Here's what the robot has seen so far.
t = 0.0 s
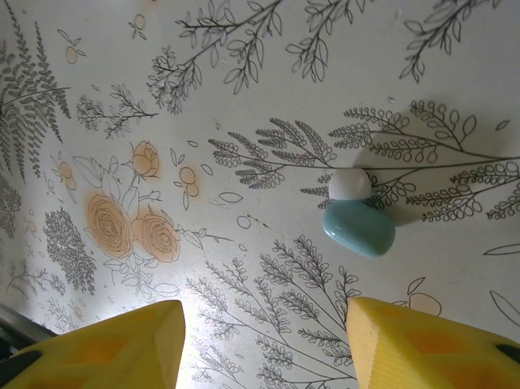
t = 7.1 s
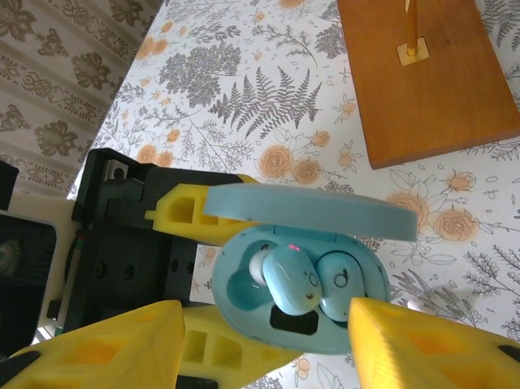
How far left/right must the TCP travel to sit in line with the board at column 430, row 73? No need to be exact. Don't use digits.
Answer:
sixteen centimetres right
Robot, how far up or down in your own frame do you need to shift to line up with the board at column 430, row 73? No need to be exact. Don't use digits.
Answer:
five centimetres up
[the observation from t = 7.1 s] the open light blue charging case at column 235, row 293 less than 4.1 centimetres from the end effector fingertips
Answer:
yes
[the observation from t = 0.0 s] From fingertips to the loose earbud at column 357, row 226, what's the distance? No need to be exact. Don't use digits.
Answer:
four centimetres
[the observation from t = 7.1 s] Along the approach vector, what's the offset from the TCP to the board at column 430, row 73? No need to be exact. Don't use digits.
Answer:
twenty-four centimetres
